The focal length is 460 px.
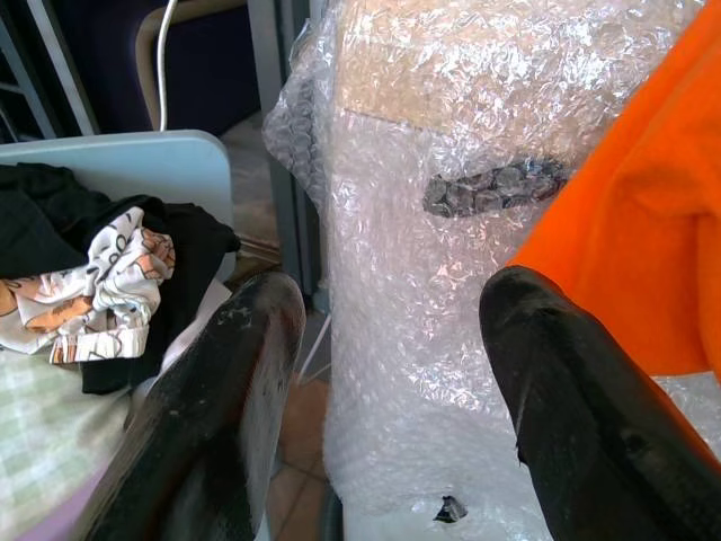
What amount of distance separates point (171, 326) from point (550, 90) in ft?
0.932

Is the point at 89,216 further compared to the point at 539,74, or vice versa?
the point at 89,216

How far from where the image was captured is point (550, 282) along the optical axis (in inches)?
3.72

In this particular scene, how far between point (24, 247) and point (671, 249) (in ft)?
1.337

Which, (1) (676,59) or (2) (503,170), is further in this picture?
(2) (503,170)

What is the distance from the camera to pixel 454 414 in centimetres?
24.6

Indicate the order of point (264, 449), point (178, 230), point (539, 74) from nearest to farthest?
point (264, 449)
point (539, 74)
point (178, 230)

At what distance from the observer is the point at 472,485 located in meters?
0.271

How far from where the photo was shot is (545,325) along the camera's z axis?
0.075 meters

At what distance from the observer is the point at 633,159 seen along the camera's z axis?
14.8 cm

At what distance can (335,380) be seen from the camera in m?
0.323

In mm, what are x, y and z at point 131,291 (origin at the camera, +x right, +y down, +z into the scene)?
(-166, 15, 318)

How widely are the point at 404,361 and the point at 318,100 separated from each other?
0.463 feet

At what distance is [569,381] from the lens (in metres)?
0.065

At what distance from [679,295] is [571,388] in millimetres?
108

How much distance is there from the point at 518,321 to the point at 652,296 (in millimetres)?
93

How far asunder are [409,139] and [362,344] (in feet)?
0.410

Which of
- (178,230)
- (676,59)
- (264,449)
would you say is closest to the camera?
(264,449)

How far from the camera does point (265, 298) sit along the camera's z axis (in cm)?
8.5

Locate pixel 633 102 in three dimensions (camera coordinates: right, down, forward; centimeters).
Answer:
(8.5, -5.3, 14.2)

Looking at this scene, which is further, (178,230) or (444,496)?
(178,230)

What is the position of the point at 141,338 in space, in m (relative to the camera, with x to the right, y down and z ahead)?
(-0.151, 0.046, 0.302)

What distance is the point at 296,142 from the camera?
24.7 cm
